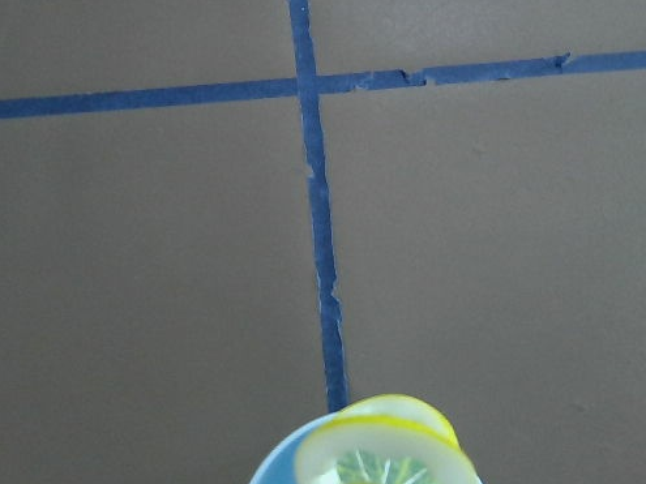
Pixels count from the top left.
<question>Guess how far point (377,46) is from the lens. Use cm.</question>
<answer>Approx. 30.0 centimetres</answer>
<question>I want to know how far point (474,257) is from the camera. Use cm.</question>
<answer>Approx. 28.1 centimetres</answer>
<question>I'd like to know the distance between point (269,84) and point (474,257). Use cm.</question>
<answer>Approx. 13.0 centimetres</answer>
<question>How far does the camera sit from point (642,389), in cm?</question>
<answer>Approx. 27.1 centimetres</answer>
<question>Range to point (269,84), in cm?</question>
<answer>Approx. 29.5 centimetres</answer>
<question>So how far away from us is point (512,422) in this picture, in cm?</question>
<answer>Approx. 26.7 centimetres</answer>
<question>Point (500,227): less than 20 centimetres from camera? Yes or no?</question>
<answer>No</answer>
